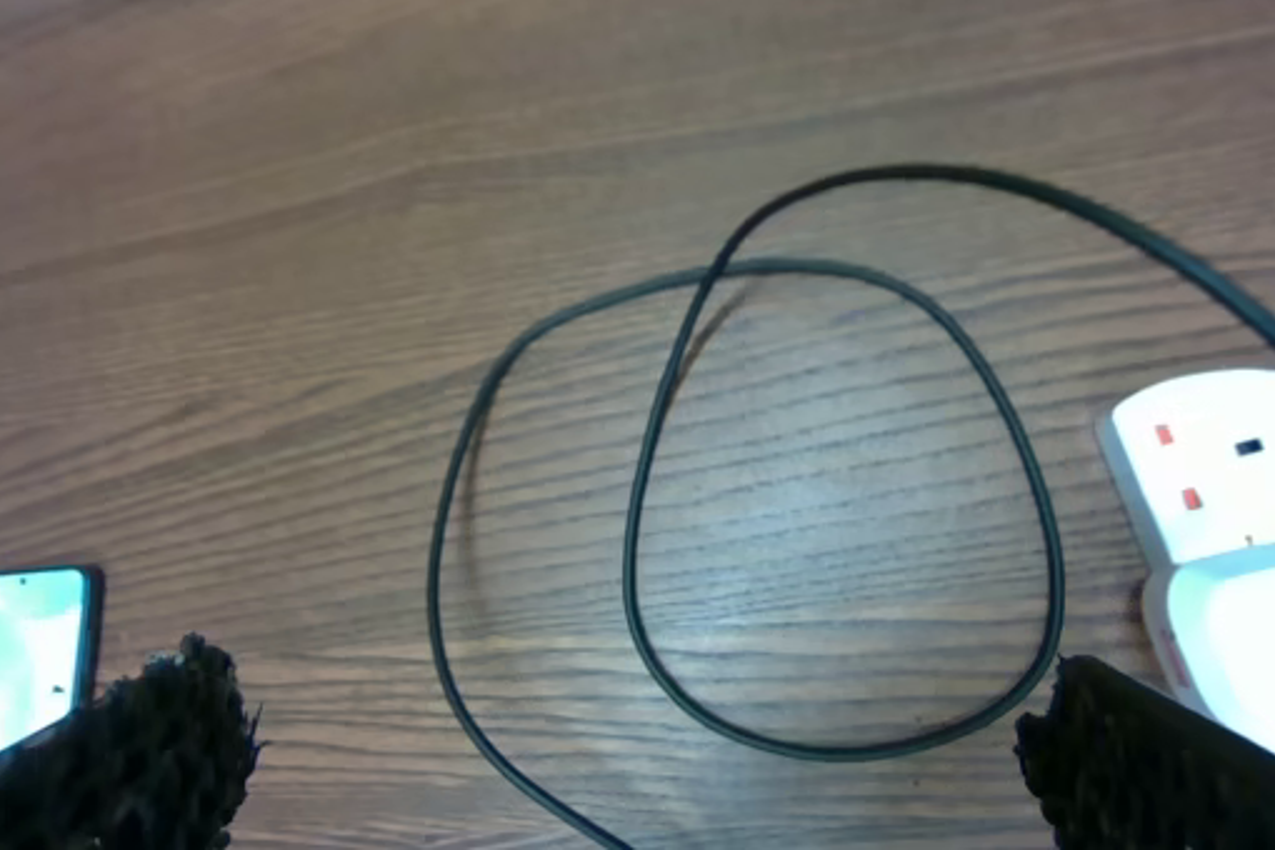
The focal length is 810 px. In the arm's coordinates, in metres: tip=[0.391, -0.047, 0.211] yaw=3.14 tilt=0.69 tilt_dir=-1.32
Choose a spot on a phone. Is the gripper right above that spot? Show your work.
Phone: at (23, 658)
Spot straight below the gripper: (780, 622)
Error right in the picture ≈ -0.342 m
Error up in the picture ≈ -0.023 m
Picture right, in the arm's axes = (cos(yaw), sin(yaw)) = (cos(3.14), sin(3.14)) = (-1.000, 0.002)
Picture up, in the arm's axes = (-sin(yaw), cos(yaw)) = (-0.002, -1.000)
Move = error right × picture right + error up × picture up = -0.342 × (-1.000, 0.002) + (-0.023) × (-0.002, -1.000) = (0.342, 0.022) m
Goal = tip + move = (0.391, -0.047) + (0.342, 0.022) = (0.733, -0.025) m
Length of the move = √(0.342² + 0.022²) = 0.343 m
Lined up (within 0.02 m)? 0.343 ≥ 0.02, so no
